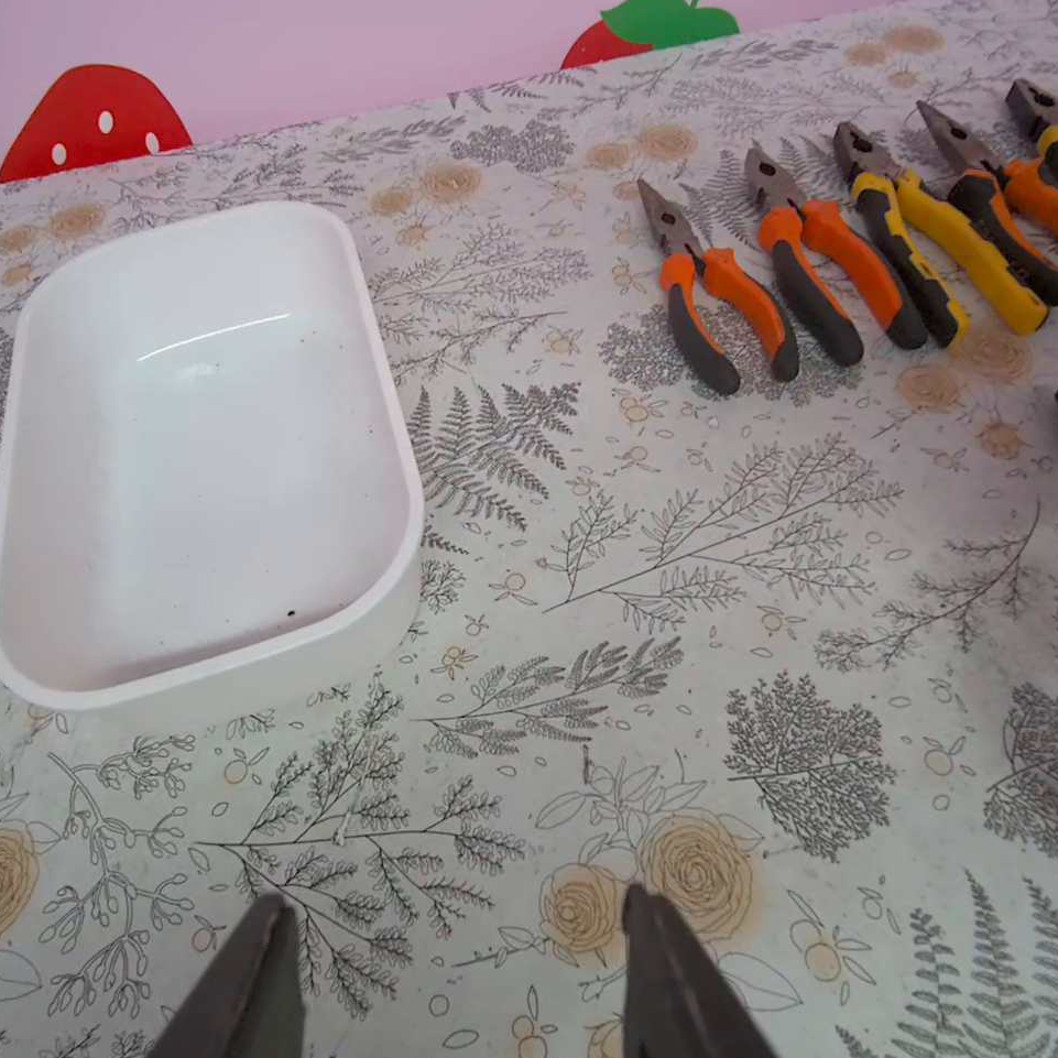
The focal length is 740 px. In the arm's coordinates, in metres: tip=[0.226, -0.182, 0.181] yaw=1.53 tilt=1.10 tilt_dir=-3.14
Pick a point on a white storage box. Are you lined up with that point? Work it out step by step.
White storage box: at (194, 273)
Going straight down, the gripper lands at: (524, 1009)
Gap right in the image ≈ -0.161 m
Gap up in the image ≈ 0.302 m
Image right, in the arm's axes = (cos(yaw), sin(yaw)) = (cos(1.53), sin(1.53)) = (0.041, 0.999)
Image up, in the arm's axes = (-sin(yaw), cos(yaw)) = (-0.999, 0.041)
Move = gap right × image right + gap up × image up = -0.161 × (0.041, 0.999) + 0.302 × (-0.999, 0.041) = (-0.308, -0.148) m
New position = tip + move = (0.226, -0.182) + (-0.308, -0.148) = (-0.082, -0.330) m
Distance to move = √((-0.308)² + (-0.148)²) = 0.342 m
Lined up (within 0.02 m)? 0.342 ≥ 0.02, so no
